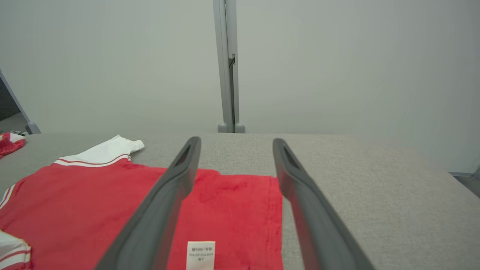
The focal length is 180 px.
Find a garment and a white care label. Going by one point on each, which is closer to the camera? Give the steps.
Garment: at (72, 203), depth ≈ 25.4 cm
White care label: at (200, 249), depth ≈ 16.3 cm
Comparison: 16.3 < 25.4
Answer: white care label
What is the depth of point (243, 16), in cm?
53.7
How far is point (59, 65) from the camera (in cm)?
68.1
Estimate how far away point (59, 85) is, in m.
0.727
